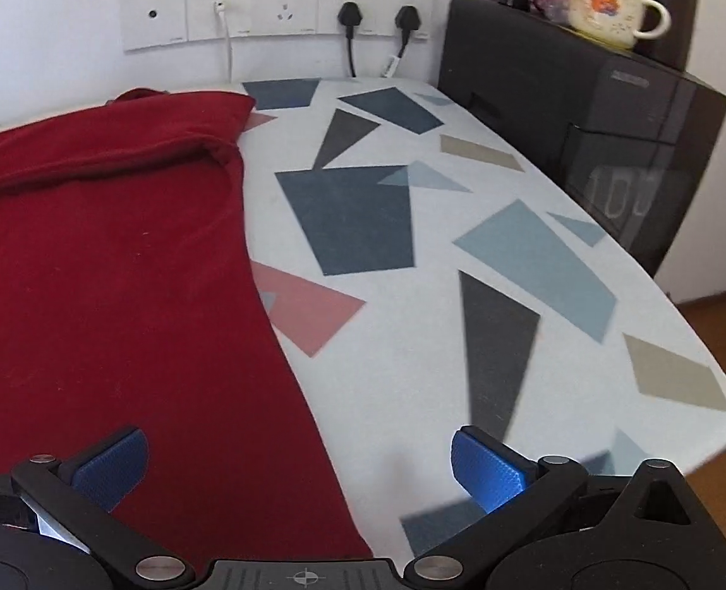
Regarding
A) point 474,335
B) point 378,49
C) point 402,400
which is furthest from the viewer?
point 378,49

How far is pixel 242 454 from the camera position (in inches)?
7.30

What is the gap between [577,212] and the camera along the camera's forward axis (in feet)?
1.301

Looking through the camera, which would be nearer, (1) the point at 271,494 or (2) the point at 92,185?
(1) the point at 271,494

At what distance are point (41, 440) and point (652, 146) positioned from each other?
618mm

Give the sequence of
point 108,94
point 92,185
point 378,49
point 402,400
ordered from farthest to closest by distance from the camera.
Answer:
1. point 378,49
2. point 108,94
3. point 92,185
4. point 402,400

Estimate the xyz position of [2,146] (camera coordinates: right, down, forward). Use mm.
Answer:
(-340, -150, 342)

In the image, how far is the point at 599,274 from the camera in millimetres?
327

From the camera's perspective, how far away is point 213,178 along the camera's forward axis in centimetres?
35.8

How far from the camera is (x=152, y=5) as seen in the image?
47.4 cm

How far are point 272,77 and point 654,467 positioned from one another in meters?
0.643

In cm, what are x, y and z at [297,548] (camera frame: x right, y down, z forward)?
(-2.2, 9.4, 15.7)

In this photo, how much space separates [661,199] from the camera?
537 millimetres

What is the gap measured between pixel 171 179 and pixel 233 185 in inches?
2.26

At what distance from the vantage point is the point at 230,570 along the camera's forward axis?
5.3 centimetres

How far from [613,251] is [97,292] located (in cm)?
38.4

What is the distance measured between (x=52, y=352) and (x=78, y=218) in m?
0.134

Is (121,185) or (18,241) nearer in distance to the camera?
(18,241)

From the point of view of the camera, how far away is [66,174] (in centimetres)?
33.4

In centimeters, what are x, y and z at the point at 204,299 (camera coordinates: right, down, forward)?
(-8.7, 0.2, 25.2)

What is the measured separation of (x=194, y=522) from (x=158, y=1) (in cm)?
59.0

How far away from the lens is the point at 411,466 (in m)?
0.197

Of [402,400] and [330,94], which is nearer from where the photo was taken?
[402,400]
